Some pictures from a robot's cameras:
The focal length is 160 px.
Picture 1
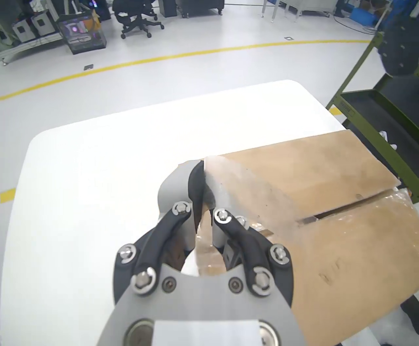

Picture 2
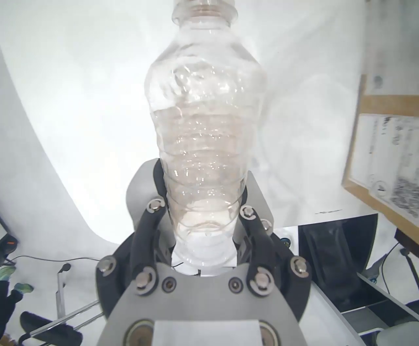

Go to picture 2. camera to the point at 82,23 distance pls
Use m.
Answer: Looks like 0.13 meters.
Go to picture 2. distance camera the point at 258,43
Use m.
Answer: The camera is 0.14 meters from the point at 258,43.
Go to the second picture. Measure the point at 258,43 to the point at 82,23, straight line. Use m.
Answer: Around 0.17 meters, point to point.
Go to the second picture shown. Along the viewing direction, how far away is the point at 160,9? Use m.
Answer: It's roughly 0.13 meters from the lens.
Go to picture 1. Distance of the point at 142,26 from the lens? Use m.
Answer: It's 2.23 meters away.
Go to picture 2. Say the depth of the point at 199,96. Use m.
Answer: It's roughly 0.08 meters from the lens.
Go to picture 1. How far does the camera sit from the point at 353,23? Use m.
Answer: 2.99 meters from the camera.
